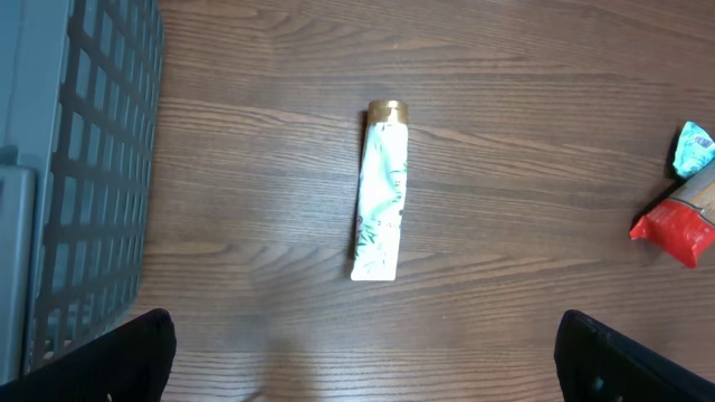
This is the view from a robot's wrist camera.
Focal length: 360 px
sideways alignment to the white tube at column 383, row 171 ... 0.03m right.
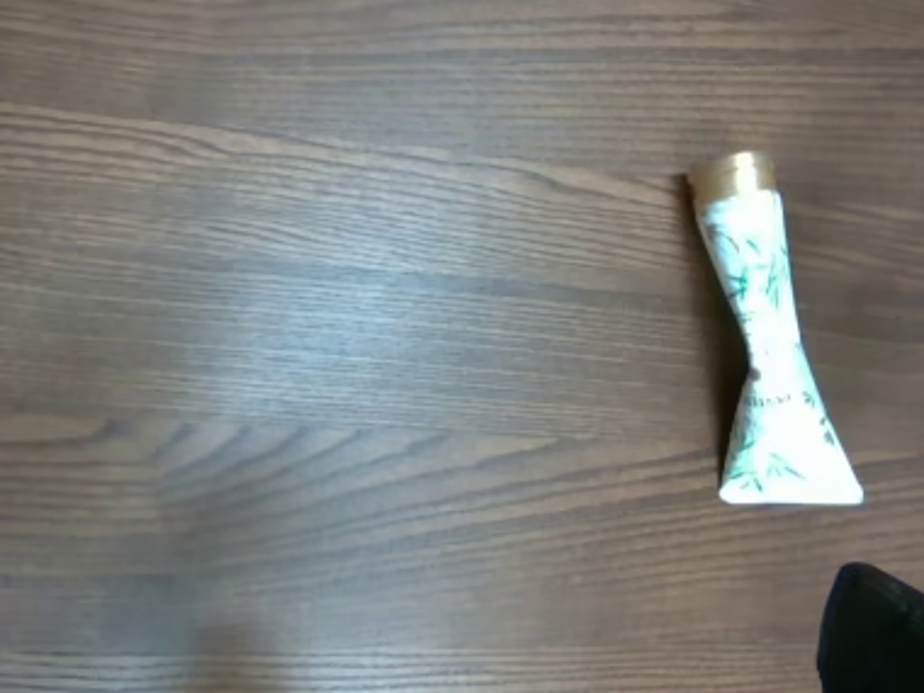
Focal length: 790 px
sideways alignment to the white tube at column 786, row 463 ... 0.23m right.
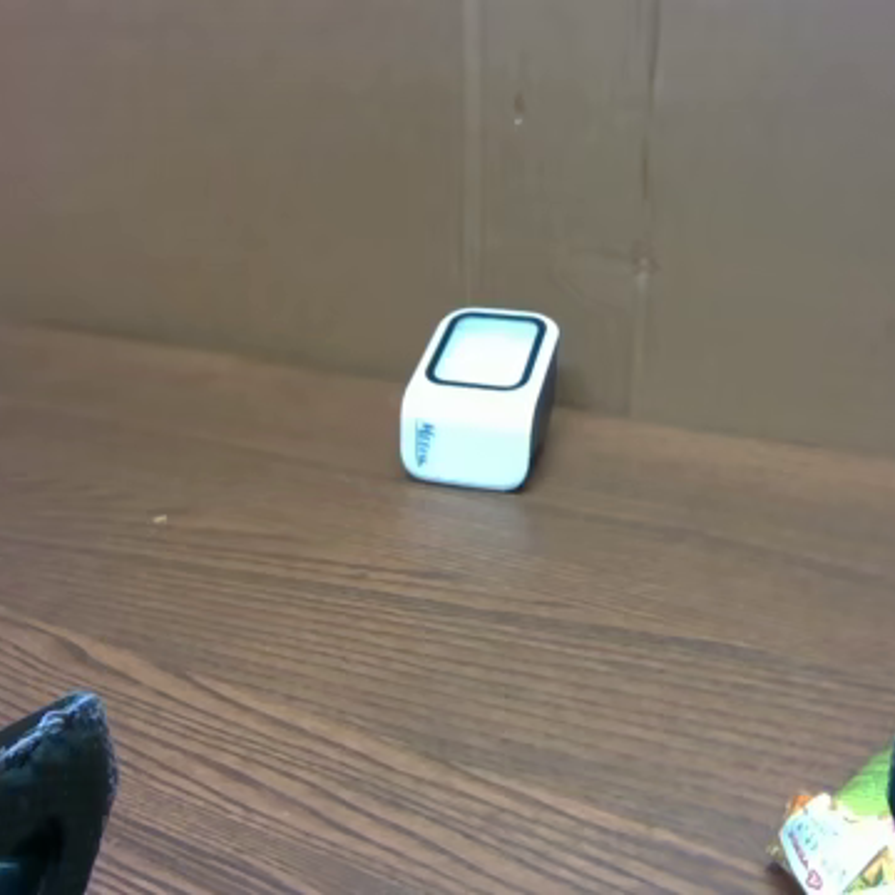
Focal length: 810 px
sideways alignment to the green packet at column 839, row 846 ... 0.11m right.
